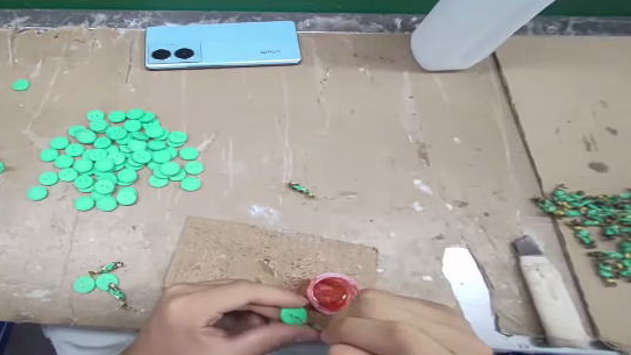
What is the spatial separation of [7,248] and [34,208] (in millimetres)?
50

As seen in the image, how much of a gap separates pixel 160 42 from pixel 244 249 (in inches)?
11.65

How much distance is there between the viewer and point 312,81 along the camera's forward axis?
0.403 meters

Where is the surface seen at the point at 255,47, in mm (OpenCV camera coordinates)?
(-62, -181, 394)

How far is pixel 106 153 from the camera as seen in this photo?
0.305 metres

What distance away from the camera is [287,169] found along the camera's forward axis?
1.153 feet

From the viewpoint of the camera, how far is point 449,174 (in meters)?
0.392

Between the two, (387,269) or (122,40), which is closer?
(387,269)

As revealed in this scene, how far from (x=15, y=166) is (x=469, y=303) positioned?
41.7 centimetres

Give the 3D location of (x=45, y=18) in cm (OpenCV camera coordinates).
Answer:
(-29.6, -24.3, 35.3)

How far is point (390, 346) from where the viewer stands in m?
0.182

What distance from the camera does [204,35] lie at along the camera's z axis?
0.385m

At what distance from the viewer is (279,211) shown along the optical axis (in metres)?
0.331

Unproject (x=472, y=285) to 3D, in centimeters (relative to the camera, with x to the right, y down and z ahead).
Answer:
(11.8, 11.5, 35.1)

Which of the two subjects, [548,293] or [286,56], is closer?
[548,293]

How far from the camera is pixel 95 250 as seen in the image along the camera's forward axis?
27.0cm

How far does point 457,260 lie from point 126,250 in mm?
274

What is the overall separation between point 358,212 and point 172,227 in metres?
0.163

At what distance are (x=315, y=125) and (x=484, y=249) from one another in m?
0.198

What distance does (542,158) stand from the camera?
425 mm
